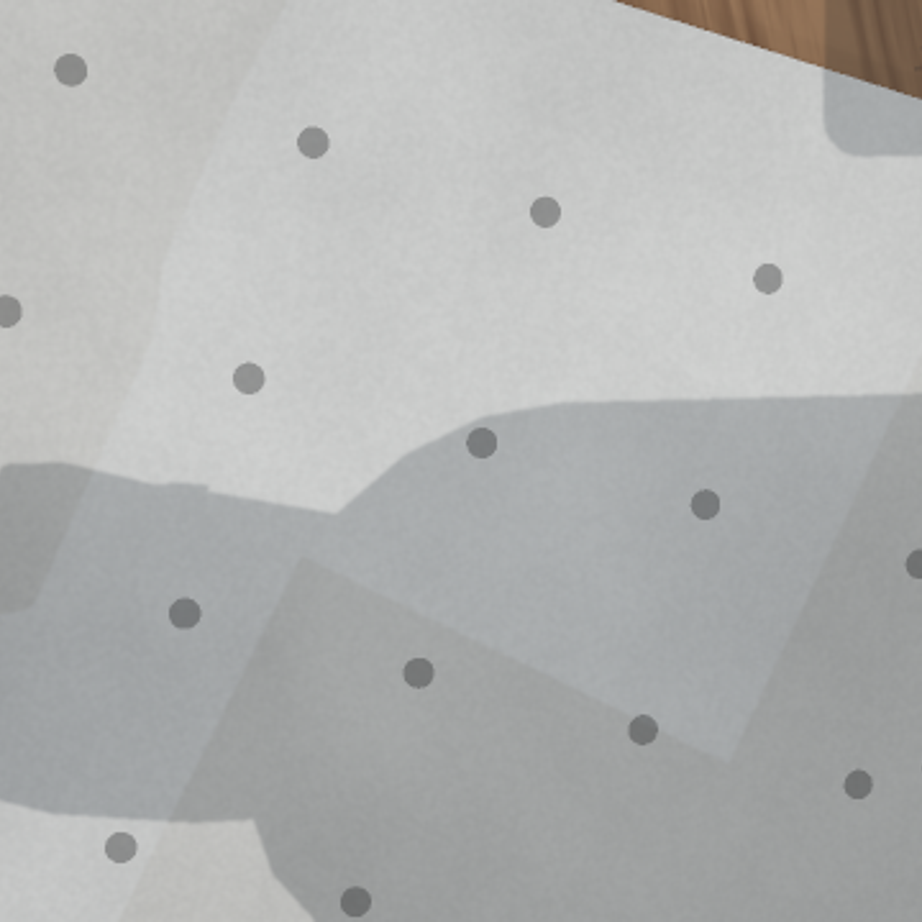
The picture puts the spot at pixel [628, 257] at a depth of one hundred eighteen millimetres.
The sideways correction needed to align the end effector with the spot at pixel [628, 257] is nineteen millimetres to the right.
For the fingertips to be even with the spot at pixel [224, 262], the arm must advance twenty-eight millimetres.
The in-plane displacement between the gripper axis and the spot at pixel [224, 262] amounts to twenty-one millimetres to the left and twenty-seven millimetres up.
